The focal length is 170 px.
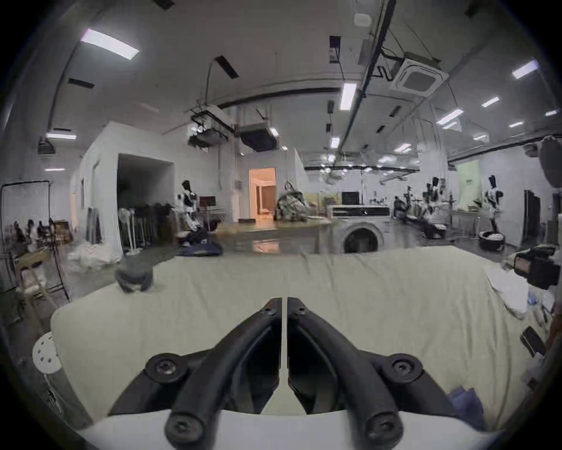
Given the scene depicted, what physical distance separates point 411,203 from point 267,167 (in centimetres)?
606.1

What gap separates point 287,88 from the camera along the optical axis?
11.466 ft

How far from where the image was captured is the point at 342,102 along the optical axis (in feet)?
10.73

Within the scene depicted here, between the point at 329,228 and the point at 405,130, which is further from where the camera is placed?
the point at 405,130

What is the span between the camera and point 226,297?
1.700ft

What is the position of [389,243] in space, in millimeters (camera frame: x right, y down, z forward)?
(1054, 176, 1403)

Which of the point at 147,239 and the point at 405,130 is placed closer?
the point at 147,239

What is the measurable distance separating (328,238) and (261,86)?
15.361 feet

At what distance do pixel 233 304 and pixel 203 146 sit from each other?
267.82 inches

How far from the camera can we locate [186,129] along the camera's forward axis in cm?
481.5

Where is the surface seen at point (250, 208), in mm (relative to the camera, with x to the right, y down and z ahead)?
(-1261, -695, 6786)

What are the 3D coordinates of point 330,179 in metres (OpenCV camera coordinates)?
(2.432, -2.261, 7.749)

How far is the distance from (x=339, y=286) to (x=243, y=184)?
21.892 feet

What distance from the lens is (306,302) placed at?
1.632 feet

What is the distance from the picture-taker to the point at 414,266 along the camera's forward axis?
640mm

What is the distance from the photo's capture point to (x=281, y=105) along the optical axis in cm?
579.0

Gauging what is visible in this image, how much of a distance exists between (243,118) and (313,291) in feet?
24.24

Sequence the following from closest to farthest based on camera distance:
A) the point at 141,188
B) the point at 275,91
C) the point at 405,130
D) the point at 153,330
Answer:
the point at 153,330 < the point at 275,91 < the point at 141,188 < the point at 405,130

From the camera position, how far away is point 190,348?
0.915ft

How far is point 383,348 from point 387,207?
142.8cm

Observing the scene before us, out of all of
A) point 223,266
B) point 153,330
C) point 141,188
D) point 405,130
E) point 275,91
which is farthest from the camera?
point 405,130

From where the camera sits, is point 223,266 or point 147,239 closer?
point 223,266

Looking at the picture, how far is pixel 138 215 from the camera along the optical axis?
317.9 cm
